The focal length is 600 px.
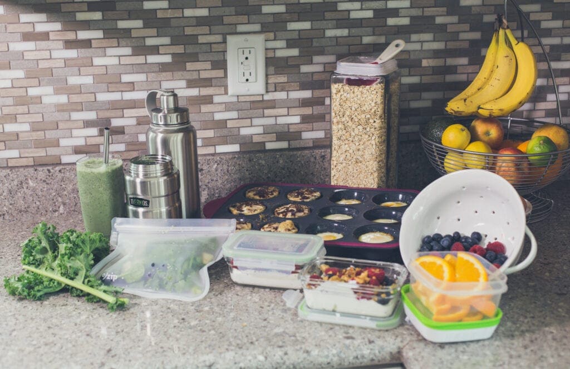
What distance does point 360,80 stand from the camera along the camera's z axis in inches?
52.4

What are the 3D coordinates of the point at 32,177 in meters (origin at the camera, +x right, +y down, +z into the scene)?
(-0.61, -0.02, 1.43)

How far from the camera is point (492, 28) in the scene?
1.49 m

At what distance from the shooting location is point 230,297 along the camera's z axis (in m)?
1.06

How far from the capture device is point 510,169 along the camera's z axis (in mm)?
1273

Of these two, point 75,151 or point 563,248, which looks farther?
point 75,151

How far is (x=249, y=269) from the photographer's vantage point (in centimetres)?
106

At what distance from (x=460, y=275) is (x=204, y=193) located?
0.76m

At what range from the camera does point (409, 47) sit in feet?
4.84

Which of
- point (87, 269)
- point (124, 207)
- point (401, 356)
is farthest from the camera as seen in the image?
point (124, 207)

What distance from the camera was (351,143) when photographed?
4.53 feet

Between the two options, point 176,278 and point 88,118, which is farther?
point 88,118

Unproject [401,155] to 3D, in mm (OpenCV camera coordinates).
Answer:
(300, -76, 1533)

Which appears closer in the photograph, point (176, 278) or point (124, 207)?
point (176, 278)

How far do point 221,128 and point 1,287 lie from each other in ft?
2.03

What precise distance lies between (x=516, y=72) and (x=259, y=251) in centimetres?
78

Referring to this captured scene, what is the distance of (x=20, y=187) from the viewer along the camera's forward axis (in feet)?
4.70

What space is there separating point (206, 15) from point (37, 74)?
16.4 inches

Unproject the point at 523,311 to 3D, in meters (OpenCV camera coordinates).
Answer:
(0.39, 0.21, 0.98)

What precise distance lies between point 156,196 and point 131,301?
230mm

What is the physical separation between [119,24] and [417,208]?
0.80 m

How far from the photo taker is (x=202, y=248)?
1.13m

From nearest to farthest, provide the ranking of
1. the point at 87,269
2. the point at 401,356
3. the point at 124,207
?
the point at 401,356 < the point at 87,269 < the point at 124,207
